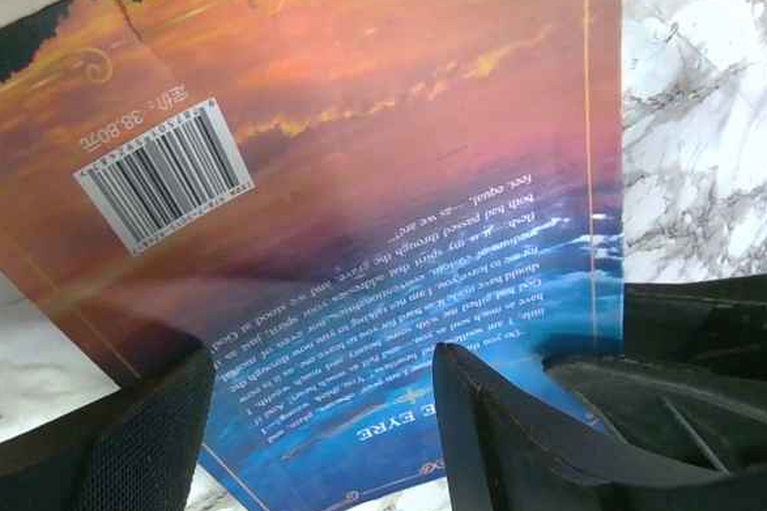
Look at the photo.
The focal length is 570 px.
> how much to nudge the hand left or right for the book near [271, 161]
left: 0.9 cm
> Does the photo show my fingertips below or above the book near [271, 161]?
below
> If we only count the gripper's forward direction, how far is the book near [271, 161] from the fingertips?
1.7 cm
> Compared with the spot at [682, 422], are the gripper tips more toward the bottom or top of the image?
top
